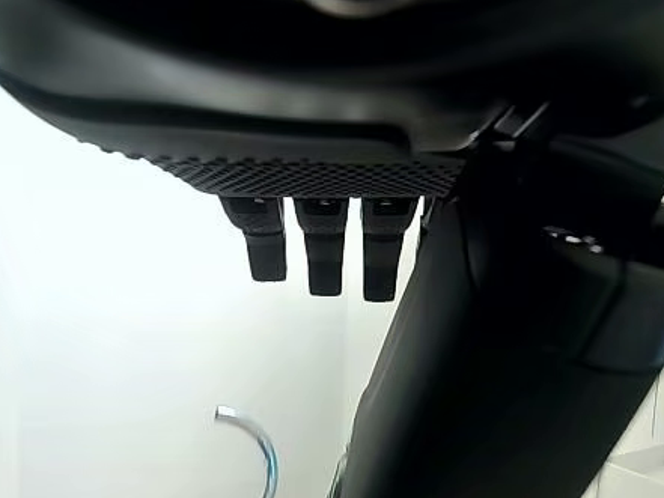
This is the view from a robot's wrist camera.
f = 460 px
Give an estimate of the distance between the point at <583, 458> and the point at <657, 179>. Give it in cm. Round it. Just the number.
4
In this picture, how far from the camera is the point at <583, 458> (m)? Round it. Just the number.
0.06
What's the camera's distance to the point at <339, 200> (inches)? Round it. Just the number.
5
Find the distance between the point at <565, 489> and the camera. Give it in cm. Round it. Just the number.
6
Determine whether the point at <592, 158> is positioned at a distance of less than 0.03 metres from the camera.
Nope
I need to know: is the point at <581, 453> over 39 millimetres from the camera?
Yep
